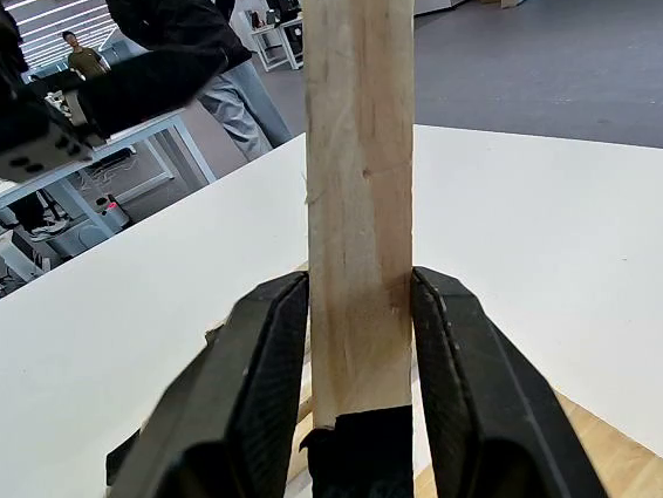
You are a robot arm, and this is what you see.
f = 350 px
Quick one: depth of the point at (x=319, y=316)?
approx. 100 mm
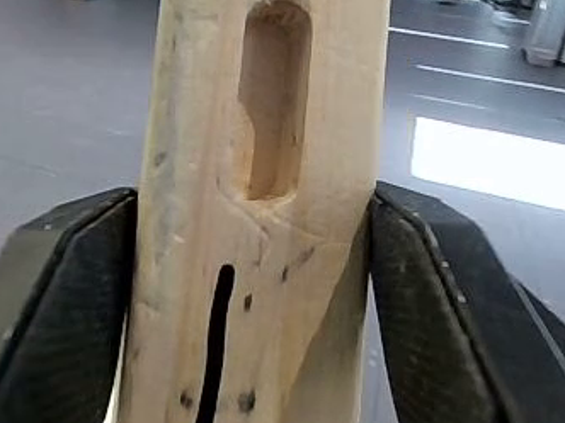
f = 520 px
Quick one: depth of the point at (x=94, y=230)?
approx. 72 mm
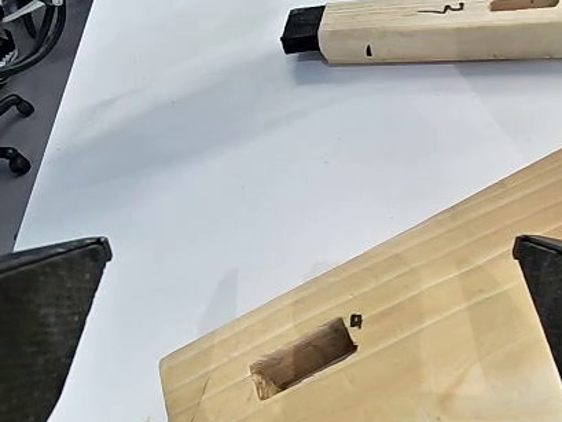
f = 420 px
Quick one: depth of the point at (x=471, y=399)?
approx. 115 mm
